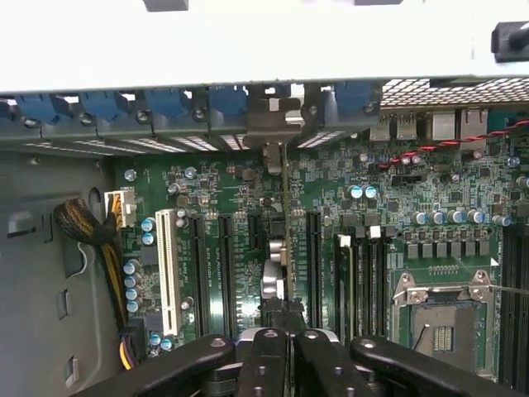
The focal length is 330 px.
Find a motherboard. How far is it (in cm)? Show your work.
Location: (388, 250)
Edges: (122, 249), (503, 255)
Span in pixels = √((503 - 122)² + (255 - 249)²) = 381 px
Actual span ≈ 27.5 cm
Depth = focal length × actual span / span in pixels = 330 × 27.5 / 381 = 23.8 cm
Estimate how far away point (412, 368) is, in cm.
8.6
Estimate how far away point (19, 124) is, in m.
0.11
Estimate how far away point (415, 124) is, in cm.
21.0
